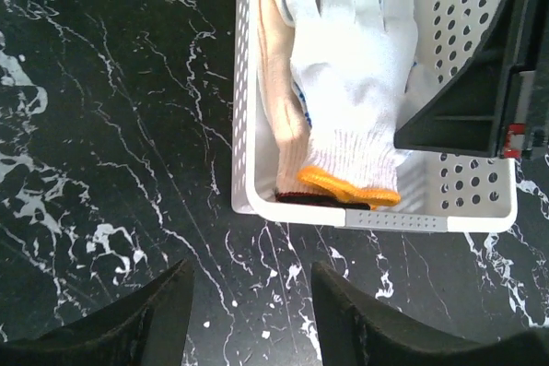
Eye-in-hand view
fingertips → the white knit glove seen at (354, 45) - 22.1 centimetres
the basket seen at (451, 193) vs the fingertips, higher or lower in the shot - higher
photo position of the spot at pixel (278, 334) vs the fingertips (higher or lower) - lower
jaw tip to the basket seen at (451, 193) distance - 24.6 centimetres
